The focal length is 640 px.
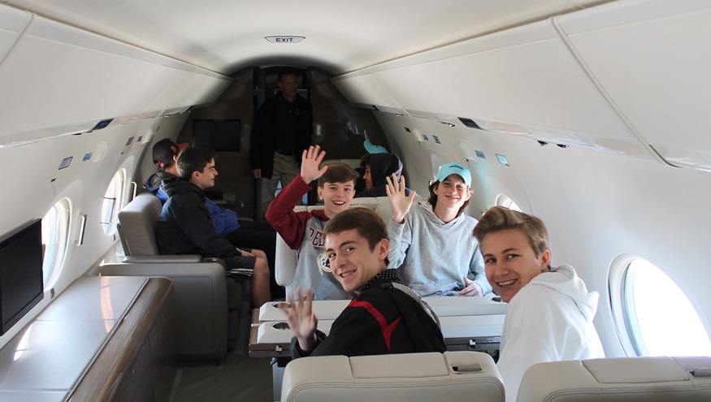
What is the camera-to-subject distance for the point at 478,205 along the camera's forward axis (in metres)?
6.18

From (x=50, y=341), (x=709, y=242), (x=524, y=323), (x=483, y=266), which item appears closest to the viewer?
(x=524, y=323)

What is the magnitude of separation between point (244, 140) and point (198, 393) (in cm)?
482

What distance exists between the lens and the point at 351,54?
5758mm

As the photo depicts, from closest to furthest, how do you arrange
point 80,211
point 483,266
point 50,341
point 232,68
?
1. point 50,341
2. point 483,266
3. point 80,211
4. point 232,68

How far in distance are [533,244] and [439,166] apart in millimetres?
4944

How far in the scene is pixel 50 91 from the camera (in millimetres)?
2793

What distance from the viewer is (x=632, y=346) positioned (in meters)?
3.83

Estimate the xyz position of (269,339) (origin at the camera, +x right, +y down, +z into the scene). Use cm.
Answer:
(-42, 69, 316)

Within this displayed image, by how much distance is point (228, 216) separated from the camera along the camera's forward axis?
6414 millimetres

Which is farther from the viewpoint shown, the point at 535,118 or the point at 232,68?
the point at 232,68

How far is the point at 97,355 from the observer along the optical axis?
344 cm

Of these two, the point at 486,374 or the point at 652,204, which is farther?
the point at 652,204

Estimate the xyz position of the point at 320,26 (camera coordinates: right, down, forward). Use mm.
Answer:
(-254, -1268, 4656)

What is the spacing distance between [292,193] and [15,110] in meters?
1.73

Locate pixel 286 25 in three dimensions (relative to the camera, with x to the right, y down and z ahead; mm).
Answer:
(-517, -1315, 4805)

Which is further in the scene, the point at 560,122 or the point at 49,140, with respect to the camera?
the point at 49,140

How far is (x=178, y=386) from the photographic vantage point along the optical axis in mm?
4809

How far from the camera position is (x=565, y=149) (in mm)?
3816

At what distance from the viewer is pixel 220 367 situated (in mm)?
5133

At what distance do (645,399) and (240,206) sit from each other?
7.08 metres

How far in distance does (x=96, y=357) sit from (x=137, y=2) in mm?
1892

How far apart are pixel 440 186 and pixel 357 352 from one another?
2.26m
